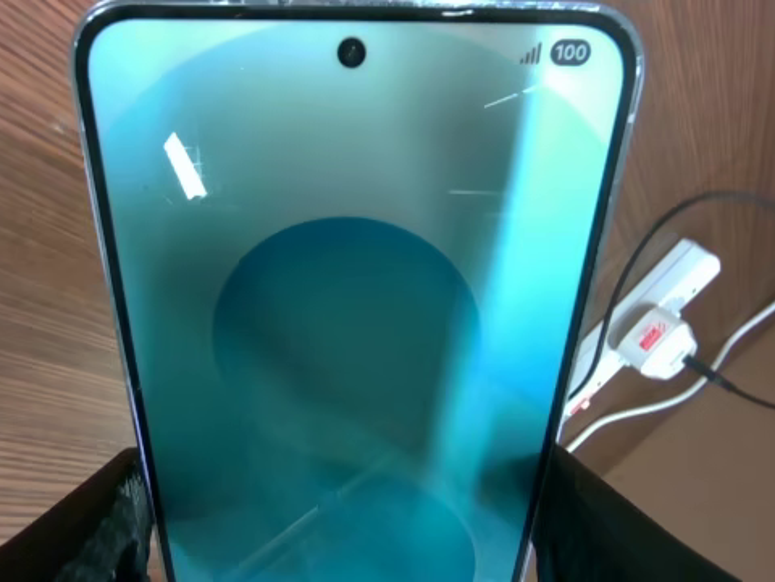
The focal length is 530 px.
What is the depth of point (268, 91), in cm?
6.5
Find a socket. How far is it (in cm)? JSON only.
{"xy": [685, 272], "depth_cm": 40.7}
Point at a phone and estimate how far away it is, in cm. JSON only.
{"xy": [354, 156], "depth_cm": 6.8}
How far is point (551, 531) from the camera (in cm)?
8.0
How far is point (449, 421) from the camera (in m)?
0.08
